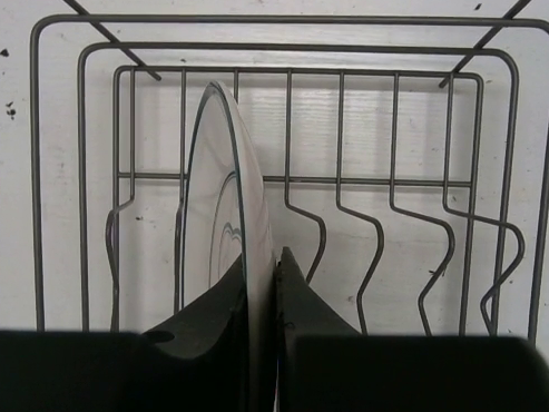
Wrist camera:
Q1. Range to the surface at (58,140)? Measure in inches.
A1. 11.3 inches.

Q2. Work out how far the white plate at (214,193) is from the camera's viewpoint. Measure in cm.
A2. 21.5 centimeters.

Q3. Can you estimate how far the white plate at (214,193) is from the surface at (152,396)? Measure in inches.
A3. 6.7 inches.

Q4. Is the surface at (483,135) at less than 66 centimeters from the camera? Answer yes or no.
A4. Yes.

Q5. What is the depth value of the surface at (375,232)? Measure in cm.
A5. 27.4 centimeters.

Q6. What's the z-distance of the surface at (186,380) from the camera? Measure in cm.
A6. 4.8 centimeters.

